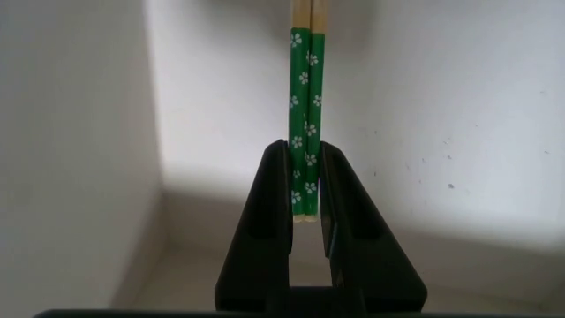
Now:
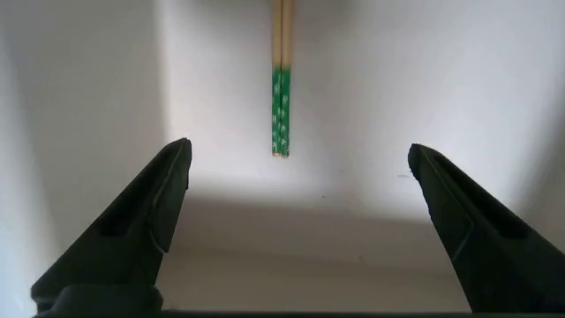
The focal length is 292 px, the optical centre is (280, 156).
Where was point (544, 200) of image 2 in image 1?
out of view
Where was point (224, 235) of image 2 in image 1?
[220, 235]
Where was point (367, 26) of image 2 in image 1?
out of view
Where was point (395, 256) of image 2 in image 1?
[428, 271]
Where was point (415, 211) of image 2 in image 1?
[465, 225]
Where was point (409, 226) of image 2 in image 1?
[453, 241]
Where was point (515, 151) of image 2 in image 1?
out of view
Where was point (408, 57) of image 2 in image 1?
[510, 15]
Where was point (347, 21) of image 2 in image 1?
out of view
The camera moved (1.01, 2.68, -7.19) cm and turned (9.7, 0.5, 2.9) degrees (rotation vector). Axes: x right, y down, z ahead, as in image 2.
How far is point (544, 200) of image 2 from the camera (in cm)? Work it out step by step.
Same point in image 1: out of view, so can't triangulate
Depth ≈ 23.8 cm
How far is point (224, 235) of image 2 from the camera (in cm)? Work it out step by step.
Same point in image 1: (220, 235)
Lens distortion: small
With the camera's turn undone = (220, 235) rotated by (-9.7, -0.5, -2.9) degrees = (219, 295)
Shift in y = 295 − 235 = 60 px
Pixels from centre = 295 − 156 = 139 px
Depth = (focal length × move down − pixels from centre × move ahead) ÷ shift = (292 × 2.68 − 139 × (-7.19)) ÷ 60 = (782.56 − (-999.41)) ÷ 60 = 1781.97 ÷ 60 = 29.7 cm
